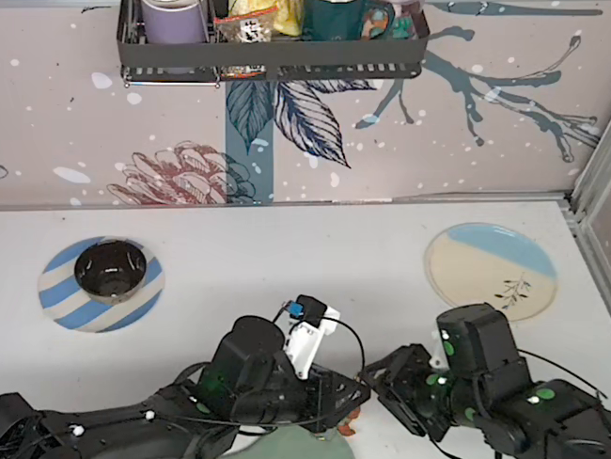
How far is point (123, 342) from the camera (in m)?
1.059
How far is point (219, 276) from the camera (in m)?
1.128
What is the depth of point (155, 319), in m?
1.079
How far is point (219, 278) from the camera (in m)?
1.128
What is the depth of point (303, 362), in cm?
77.3
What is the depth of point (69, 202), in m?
1.269
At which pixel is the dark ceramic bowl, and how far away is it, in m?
(110, 269), 1.092 m
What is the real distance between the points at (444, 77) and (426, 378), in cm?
58.7
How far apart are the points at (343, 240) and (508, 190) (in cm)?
34.4
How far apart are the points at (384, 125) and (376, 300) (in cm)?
31.9
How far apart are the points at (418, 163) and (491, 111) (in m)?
0.149
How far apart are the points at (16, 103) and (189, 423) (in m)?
0.690
